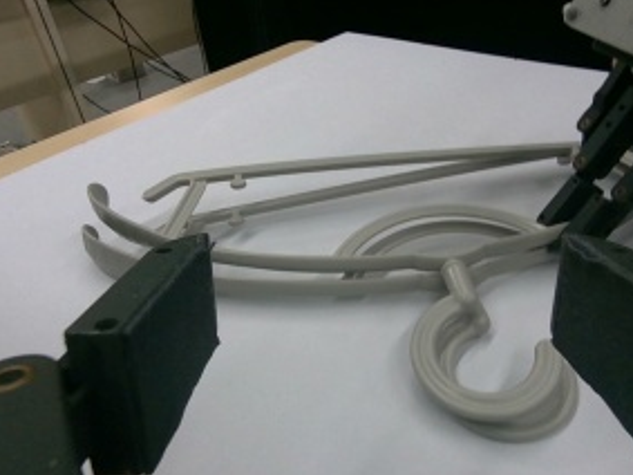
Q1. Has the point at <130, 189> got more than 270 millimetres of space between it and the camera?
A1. yes

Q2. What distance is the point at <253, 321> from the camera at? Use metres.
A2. 0.259

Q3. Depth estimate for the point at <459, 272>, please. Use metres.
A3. 0.240

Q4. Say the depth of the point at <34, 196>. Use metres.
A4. 0.386

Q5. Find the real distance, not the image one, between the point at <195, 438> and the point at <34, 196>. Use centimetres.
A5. 27.0

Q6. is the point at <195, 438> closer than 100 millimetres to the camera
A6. no

